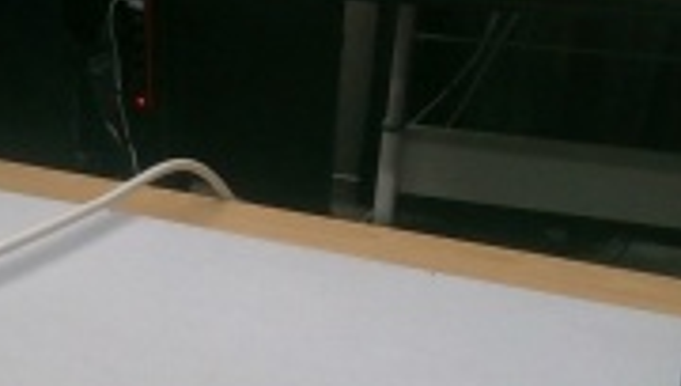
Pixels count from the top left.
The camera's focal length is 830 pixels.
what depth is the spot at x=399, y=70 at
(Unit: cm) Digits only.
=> 178.8
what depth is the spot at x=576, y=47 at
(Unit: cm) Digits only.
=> 224.9
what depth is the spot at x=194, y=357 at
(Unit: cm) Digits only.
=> 35.1
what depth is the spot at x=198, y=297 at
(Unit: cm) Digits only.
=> 40.5
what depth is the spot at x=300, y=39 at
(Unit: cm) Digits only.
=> 207.3
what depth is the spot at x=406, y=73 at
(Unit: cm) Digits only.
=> 179.2
